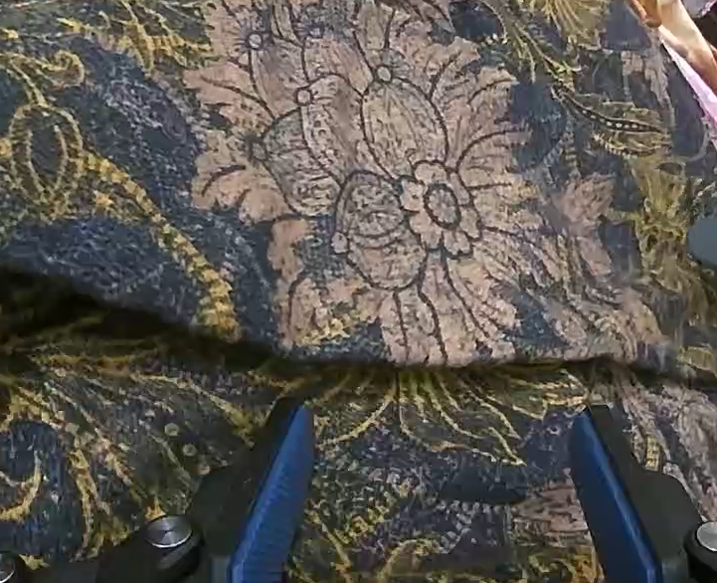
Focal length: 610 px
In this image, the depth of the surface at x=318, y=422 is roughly 0.121 m.
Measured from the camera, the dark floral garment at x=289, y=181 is 0.136 m away.
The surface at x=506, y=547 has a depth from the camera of 0.122 m.
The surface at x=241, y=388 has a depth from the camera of 0.114 m.
